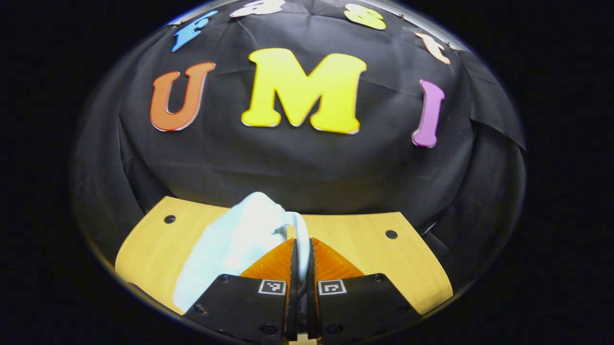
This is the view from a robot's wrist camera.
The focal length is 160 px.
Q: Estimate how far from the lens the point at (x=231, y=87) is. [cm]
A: Close to 33.6 cm.
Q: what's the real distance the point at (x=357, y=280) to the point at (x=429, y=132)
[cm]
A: About 60.7 cm apart.
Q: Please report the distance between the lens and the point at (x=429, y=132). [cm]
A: Roughly 41.0 cm.
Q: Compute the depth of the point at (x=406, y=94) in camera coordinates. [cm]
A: Looks like 35.6 cm.
